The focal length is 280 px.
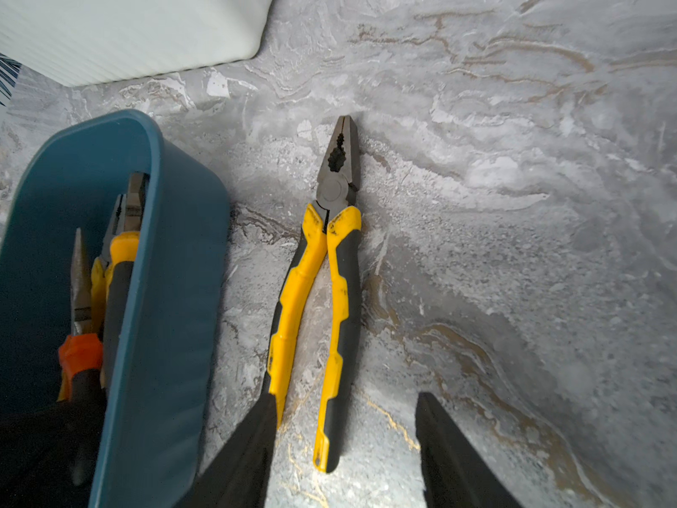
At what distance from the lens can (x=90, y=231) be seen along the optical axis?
254 mm

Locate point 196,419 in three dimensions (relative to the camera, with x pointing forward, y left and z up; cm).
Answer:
(17.8, 8.6, -9.4)

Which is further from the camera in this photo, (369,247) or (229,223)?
(229,223)

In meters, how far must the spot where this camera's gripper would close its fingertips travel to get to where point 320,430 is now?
0.052

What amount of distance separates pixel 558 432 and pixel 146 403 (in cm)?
18.7

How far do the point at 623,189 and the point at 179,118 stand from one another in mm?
316

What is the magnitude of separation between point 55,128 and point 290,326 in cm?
43.0

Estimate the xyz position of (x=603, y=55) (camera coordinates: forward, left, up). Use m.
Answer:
(0.129, -0.127, 0.088)

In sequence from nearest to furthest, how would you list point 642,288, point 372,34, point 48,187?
1. point 642,288
2. point 372,34
3. point 48,187

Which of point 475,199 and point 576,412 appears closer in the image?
point 576,412

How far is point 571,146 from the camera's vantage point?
0.128 metres

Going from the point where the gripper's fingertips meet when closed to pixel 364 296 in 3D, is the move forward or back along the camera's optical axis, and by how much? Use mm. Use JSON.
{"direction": "forward", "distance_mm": 62}

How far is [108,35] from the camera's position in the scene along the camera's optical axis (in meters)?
0.241

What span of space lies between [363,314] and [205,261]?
0.340 ft

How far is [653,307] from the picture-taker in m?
0.107

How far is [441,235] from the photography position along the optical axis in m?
0.146

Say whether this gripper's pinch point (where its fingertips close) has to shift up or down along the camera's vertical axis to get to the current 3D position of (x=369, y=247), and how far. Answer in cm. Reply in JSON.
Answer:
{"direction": "up", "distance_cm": 5.2}

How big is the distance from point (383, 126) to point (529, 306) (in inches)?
4.76

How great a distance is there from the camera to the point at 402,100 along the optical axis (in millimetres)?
170

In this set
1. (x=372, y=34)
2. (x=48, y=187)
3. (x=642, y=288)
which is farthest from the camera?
(x=48, y=187)

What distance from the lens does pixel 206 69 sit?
25.8 cm

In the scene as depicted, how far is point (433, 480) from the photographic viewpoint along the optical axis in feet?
0.273

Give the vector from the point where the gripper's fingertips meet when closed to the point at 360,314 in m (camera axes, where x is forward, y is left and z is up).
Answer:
(0.051, -0.007, 0.020)

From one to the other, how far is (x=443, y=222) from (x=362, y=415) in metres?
0.102

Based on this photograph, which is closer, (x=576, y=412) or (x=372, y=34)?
(x=576, y=412)

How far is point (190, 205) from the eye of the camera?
0.168 metres

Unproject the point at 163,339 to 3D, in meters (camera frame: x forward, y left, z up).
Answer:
(0.153, 0.092, -0.042)
